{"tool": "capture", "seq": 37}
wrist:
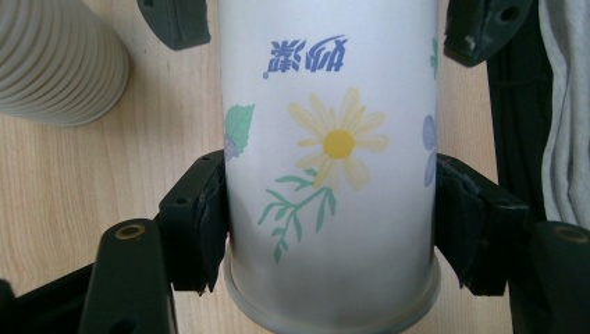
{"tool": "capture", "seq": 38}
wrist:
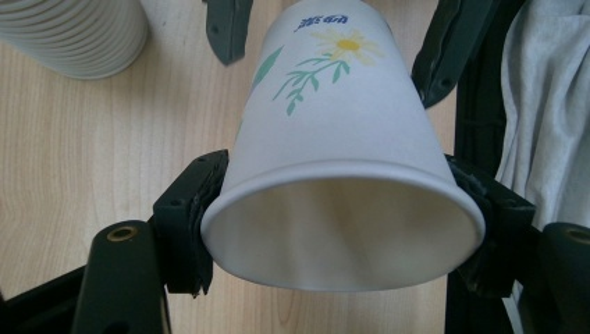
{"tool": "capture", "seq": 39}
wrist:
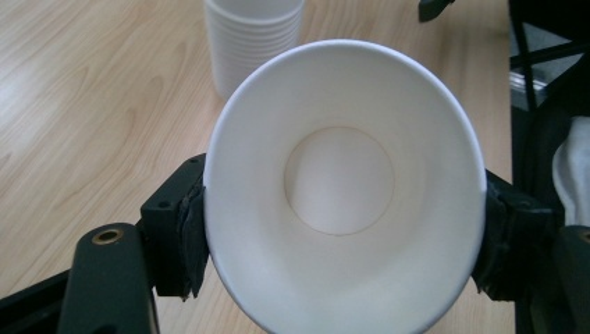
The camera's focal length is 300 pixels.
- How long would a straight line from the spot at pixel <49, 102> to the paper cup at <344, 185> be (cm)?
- 27.5 cm.
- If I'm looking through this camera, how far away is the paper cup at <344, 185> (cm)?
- 12.3 cm.
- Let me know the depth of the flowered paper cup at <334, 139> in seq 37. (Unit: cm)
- 5.5 cm.
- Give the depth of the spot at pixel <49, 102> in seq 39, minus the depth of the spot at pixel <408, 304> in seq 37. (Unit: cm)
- 19.0 cm.
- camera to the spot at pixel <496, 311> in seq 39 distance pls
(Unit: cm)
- 22.9 cm.
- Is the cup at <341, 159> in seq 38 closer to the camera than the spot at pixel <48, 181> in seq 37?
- Yes.
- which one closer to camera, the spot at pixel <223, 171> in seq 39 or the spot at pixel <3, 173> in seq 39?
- The spot at pixel <223, 171> in seq 39.
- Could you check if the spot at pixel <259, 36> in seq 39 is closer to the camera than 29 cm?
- Yes.
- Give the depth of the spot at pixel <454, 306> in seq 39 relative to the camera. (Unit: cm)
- 22.7 cm.
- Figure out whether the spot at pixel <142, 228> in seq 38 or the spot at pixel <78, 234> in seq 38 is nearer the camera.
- The spot at pixel <142, 228> in seq 38.
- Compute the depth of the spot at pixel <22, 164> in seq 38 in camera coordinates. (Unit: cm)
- 18.4 cm.
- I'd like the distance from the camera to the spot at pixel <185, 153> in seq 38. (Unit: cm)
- 20.2 cm.
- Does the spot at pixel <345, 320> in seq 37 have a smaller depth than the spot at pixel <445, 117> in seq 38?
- Yes.
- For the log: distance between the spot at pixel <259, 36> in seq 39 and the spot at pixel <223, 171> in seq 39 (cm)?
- 15.5 cm.
